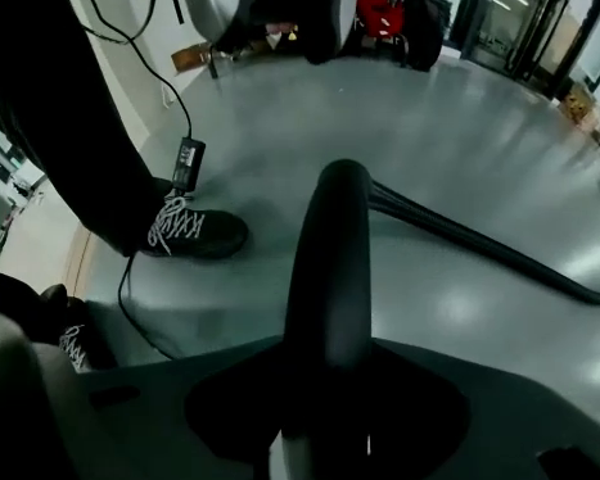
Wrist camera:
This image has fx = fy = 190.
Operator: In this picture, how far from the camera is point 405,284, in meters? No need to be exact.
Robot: About 0.32 meters.
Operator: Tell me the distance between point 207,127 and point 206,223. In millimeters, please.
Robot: About 490 millimeters.
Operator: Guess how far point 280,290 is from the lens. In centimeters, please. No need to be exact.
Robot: About 34 centimeters.
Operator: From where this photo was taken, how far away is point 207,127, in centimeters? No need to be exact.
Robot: About 62 centimeters.
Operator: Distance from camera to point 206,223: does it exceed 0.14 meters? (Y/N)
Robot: Y.
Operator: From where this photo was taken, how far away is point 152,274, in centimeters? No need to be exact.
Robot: About 39 centimeters.
